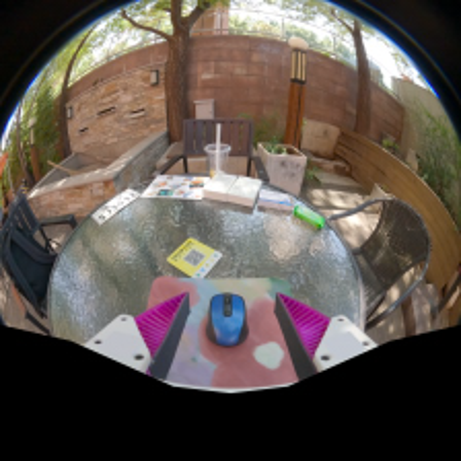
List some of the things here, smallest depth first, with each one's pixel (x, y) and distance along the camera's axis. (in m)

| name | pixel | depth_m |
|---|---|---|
| colorful mouse pad | [264, 361] | 0.213 |
| blue computer mouse | [227, 313] | 0.238 |
| yellow QR code card | [194, 258] | 0.359 |
| green plastic object | [305, 215] | 0.454 |
| clear plastic cup | [217, 157] | 0.557 |
| brown wooden chair | [237, 134] | 1.120 |
| stone planter | [285, 171] | 1.666 |
| white box | [204, 110] | 2.566 |
| stone planter | [320, 138] | 2.852 |

